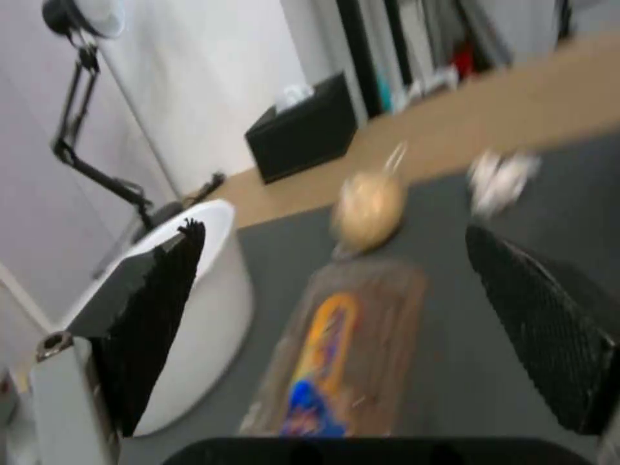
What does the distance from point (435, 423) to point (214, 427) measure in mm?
195

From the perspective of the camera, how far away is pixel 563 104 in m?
0.381

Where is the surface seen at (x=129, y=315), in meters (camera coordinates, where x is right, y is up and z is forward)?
(-0.046, -0.016, 0.080)

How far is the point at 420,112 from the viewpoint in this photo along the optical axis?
0.566 meters

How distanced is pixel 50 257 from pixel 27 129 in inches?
11.11

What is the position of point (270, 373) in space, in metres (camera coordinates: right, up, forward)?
(-0.033, -0.089, 0.259)

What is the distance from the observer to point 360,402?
223 mm

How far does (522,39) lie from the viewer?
2411mm

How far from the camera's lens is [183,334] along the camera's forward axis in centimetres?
28.9

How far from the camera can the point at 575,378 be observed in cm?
7.4

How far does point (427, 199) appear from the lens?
375 millimetres

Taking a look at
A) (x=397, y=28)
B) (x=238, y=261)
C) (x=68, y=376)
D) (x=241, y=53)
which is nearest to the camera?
(x=68, y=376)

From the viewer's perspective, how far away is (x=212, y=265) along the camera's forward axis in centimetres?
30.9

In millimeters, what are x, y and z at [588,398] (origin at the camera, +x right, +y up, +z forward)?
(63, -29, 70)

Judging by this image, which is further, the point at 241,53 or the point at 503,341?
the point at 241,53

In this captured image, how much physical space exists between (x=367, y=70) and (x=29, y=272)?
0.993 meters

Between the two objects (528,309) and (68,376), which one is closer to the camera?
(68,376)

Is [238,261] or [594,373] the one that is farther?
[238,261]

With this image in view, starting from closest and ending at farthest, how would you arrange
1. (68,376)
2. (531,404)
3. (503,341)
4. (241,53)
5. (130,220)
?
(68,376) < (531,404) < (503,341) < (241,53) < (130,220)

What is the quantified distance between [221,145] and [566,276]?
877 millimetres

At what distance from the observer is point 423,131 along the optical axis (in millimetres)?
509

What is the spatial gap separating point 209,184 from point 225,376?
62.5cm

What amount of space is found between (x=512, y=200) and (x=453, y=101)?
267 millimetres
